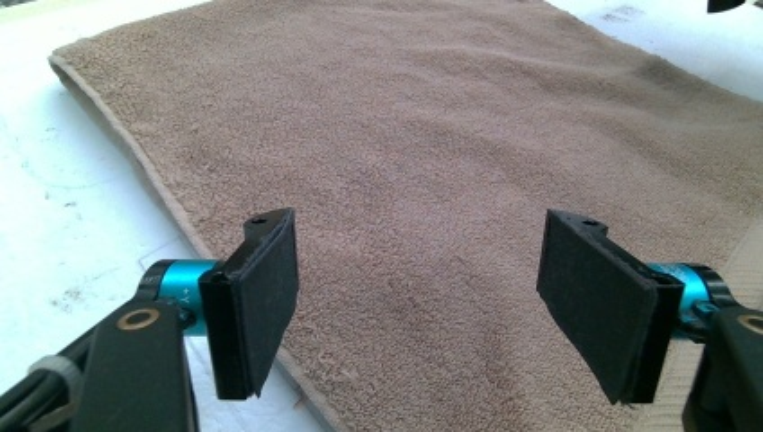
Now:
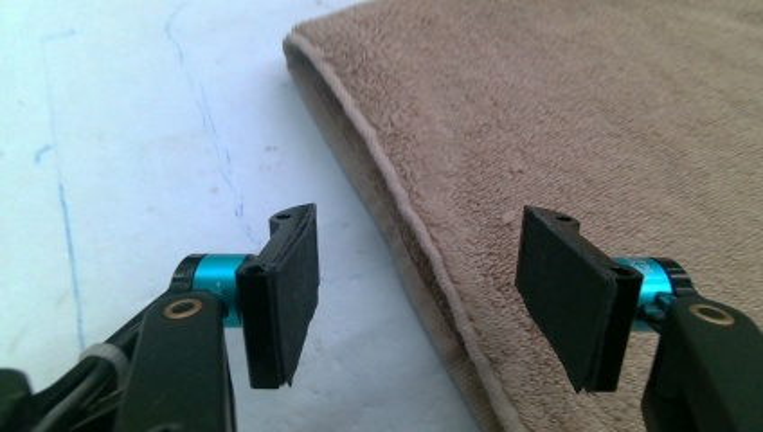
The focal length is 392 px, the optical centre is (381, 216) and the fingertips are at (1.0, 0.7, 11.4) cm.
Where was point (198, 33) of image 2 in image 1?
out of view
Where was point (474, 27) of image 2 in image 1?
[187, 36]
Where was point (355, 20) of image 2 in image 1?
[90, 40]
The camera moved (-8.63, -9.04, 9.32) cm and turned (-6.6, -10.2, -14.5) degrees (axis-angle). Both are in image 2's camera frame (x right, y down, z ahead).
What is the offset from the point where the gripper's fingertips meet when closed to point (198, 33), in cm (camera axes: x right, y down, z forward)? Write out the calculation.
Same point in image 1: out of view, so can't triangulate
Depth ≈ 18.3 cm
Right of the camera = (x - centre x) × depth / focal length = (198 - 381) × 18.3 / 392 = -8.5 cm
Down from the camera = (y - centre y) × depth / focal length = (33 - 216) × 18.3 / 392 = -8.5 cm
Offset = (right, down, depth) - fingertips = (-8.5, -8.5, 18.3) - (1.0, 0.7, 11.4) = (-9.5, -9.2, 6.9) cm
Between the fingers? no
